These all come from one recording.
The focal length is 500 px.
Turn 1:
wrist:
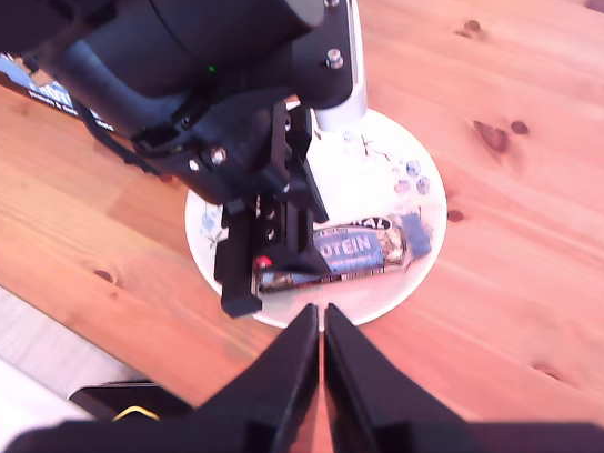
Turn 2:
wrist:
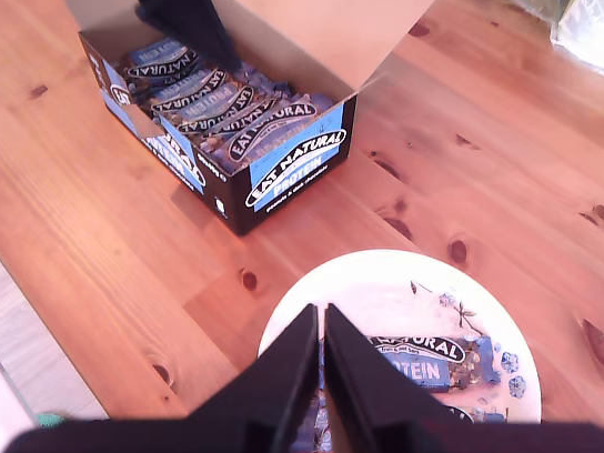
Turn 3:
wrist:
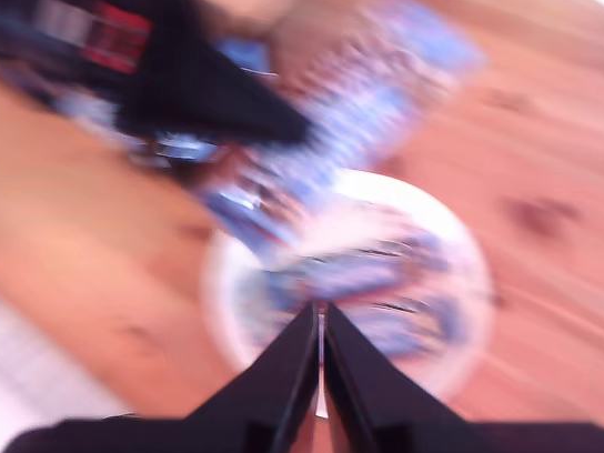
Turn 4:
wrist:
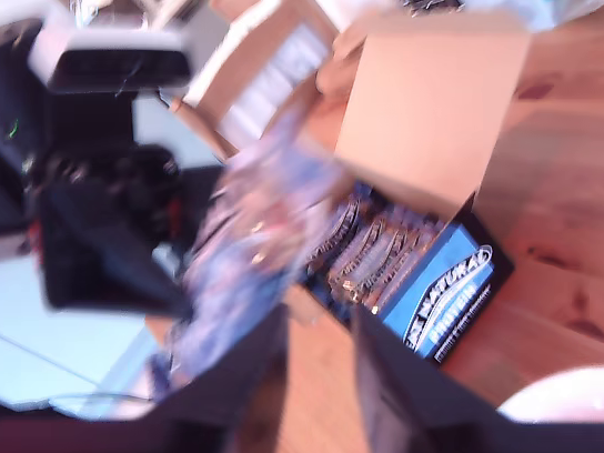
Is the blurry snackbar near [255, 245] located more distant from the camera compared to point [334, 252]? No
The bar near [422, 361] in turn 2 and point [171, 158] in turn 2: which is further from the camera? Point [171, 158] in turn 2
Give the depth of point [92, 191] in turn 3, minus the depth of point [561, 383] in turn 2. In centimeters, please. 9.0 cm
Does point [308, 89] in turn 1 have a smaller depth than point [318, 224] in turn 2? Yes
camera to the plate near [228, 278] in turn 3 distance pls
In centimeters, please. Roughly 37.9 cm
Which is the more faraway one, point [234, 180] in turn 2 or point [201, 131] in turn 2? Point [201, 131] in turn 2
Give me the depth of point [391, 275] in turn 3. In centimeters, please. Roughly 37.6 cm
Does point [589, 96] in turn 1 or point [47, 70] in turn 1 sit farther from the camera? Point [589, 96] in turn 1
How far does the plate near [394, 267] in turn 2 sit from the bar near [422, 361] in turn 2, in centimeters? Roughly 7.8 cm
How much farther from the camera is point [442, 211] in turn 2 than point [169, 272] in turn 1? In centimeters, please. 7.5 cm
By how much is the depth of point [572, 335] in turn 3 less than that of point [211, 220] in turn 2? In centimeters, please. 8.9 cm
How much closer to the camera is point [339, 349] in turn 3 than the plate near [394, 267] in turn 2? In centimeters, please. 29.9 cm
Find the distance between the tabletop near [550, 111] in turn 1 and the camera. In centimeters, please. Roughly 44.5 cm
